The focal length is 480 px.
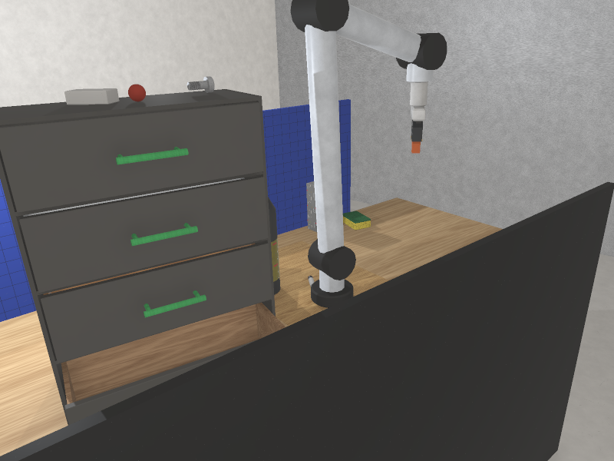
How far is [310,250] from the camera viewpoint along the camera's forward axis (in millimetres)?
1239

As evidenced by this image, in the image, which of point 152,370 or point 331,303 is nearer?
point 152,370

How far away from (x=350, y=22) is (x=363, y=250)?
29.21 inches

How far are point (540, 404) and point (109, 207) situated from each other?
4.605 ft

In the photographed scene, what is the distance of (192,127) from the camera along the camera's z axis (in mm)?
805

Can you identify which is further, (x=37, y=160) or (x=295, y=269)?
(x=295, y=269)

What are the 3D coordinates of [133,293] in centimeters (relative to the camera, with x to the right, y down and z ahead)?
(-30.4, 11.0, 84.4)

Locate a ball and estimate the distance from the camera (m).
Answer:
[136,92], 0.822 m

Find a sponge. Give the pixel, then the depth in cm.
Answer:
(356, 220), 172.4 cm

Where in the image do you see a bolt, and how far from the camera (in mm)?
(203, 84), 930 mm

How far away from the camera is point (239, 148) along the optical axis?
0.858 meters

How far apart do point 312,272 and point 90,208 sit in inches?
30.15

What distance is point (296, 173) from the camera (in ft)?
6.762

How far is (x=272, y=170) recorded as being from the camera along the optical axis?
1.979 m

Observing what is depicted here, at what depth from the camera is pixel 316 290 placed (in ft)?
4.094

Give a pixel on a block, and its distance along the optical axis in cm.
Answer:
(91, 96), 81.3 cm

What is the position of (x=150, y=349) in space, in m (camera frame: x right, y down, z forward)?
(-0.316, 0.241, 0.972)

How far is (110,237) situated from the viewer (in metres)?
0.793

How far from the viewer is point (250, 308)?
41.81 inches

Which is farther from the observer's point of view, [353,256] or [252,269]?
[353,256]

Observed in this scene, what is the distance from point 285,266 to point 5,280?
2.812 feet
